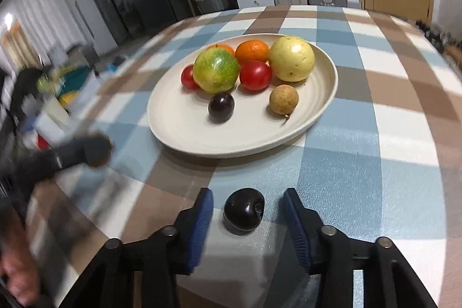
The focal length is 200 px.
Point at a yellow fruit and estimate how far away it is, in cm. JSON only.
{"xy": [291, 59], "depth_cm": 17.4}
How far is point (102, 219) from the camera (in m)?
0.156
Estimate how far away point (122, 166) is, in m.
0.195
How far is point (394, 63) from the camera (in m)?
0.212
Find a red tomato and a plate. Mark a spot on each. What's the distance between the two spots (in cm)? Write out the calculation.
Red tomato: pixel (256, 73), depth ≈ 19.1 cm
Plate: pixel (177, 115), depth ≈ 20.8 cm
Difference across the image ≈ 9.5 cm
Depth difference = 20.8 - 19.1 = 1.7 cm
Distance = sqrt(difference across the image^2 + depth difference^2) = sqrt(9.5^2 + 1.7^2) = 9.7 cm
